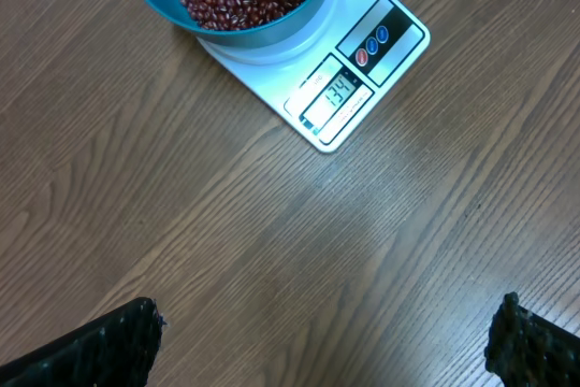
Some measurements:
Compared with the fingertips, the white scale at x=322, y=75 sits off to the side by 7mm left.
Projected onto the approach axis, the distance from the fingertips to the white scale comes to 264mm.
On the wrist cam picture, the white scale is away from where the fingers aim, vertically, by 29mm up.
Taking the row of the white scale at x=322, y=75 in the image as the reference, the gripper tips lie below it.
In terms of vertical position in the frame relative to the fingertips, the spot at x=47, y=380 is further down.
